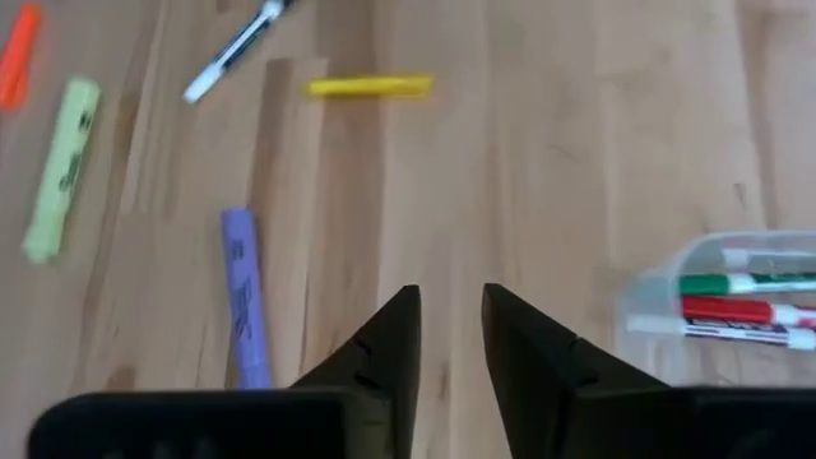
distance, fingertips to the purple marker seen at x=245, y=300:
166 millimeters.
